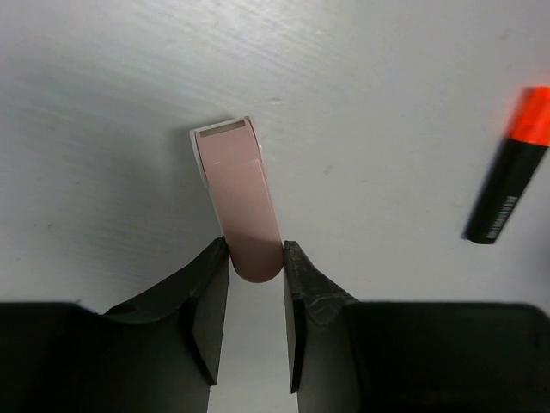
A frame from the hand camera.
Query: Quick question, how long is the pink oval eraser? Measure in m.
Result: approximately 0.069 m
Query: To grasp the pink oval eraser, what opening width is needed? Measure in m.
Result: approximately 0.022 m
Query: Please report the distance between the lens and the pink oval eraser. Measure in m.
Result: approximately 0.133 m
